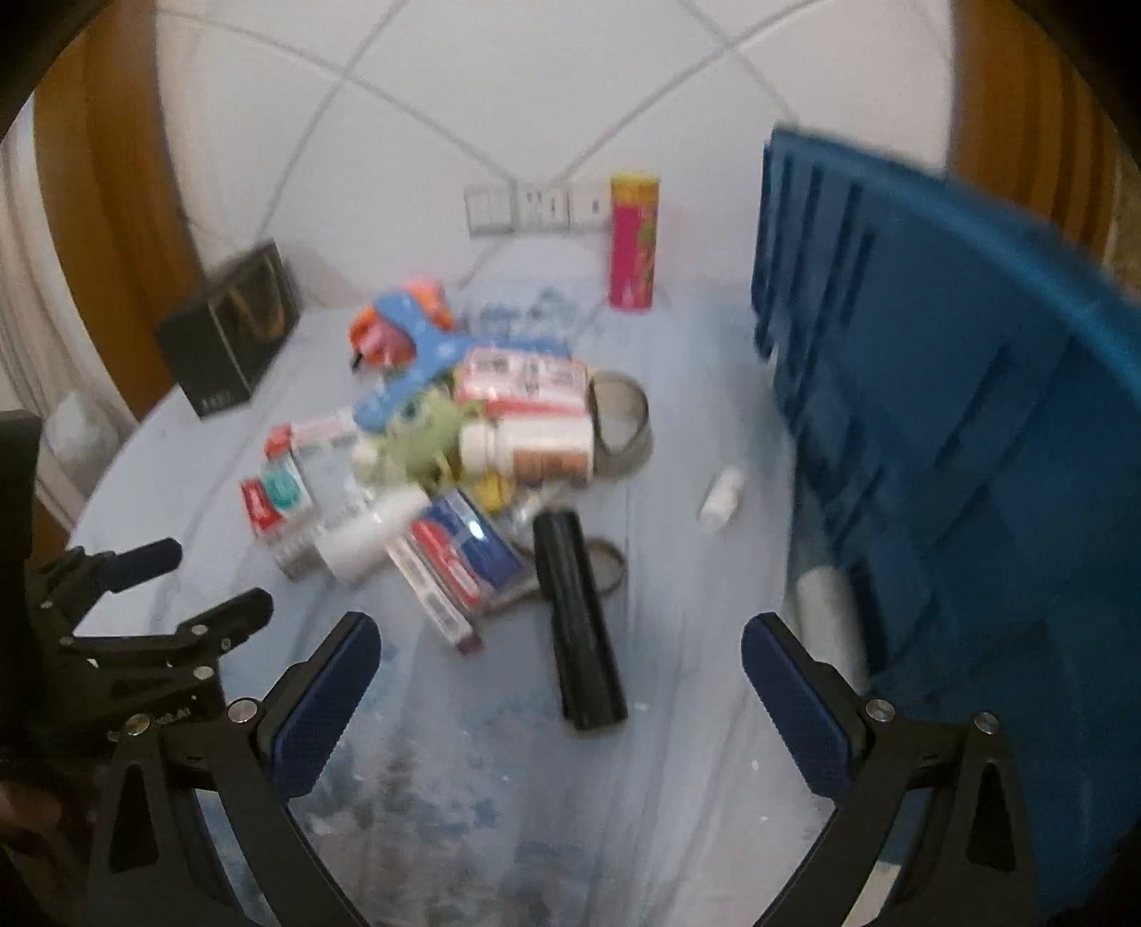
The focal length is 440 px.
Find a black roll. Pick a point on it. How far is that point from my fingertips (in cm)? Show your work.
Where the fingertips would meet: at (564, 608), depth ≈ 12.9 cm
Black roll: at (592, 697), depth ≈ 24.1 cm
Ahead = object depth - fingertip depth = 24.1 - 12.9 = 11.2 cm
Right of the fingertips ≈ 1.8 cm
Down from the fingertips ≈ 8.9 cm
Total distance = sqrt(ahead^2 + right^2 + down^2) = sqrt(11.2^2 + 1.8^2 + 8.9^2) = 14.4 cm
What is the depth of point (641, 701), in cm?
26.4
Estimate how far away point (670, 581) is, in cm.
32.3
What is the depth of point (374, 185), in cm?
56.3
